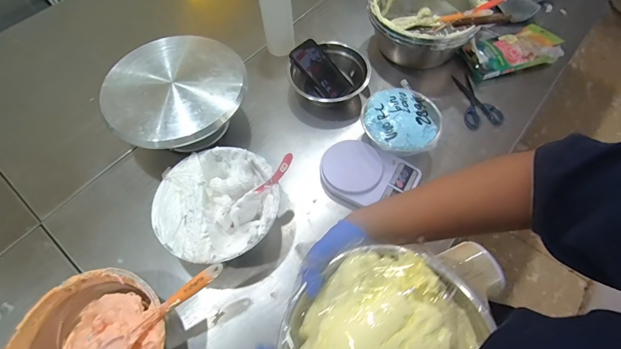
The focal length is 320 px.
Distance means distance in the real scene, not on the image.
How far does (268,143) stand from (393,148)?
0.288 meters

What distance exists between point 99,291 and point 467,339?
57.9cm

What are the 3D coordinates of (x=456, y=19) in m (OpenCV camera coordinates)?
(0.346, -0.368, 0.768)

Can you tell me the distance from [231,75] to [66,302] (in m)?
0.511

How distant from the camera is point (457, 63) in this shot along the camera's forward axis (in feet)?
2.818

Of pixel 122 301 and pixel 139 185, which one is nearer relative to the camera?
pixel 122 301

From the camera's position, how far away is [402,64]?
2.804 feet

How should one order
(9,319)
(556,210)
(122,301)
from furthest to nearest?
(9,319), (122,301), (556,210)

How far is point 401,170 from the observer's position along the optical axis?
0.682m

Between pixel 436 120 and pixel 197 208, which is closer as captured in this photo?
pixel 197 208

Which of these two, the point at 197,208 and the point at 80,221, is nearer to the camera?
the point at 197,208

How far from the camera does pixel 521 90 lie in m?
0.829

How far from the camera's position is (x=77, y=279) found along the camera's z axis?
1.772 feet

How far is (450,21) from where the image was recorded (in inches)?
30.30

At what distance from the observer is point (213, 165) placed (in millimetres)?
664

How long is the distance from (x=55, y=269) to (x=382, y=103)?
0.727 meters

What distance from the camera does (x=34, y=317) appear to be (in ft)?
1.698

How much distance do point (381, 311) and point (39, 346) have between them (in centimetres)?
57.3

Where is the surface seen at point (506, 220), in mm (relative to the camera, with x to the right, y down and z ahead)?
(205, 48, 338)

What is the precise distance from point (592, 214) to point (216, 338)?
551 millimetres

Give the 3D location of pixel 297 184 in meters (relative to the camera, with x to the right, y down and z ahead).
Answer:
(-0.029, 0.022, 0.705)

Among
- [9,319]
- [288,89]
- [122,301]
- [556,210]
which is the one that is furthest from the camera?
[288,89]

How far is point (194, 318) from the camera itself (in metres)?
0.574
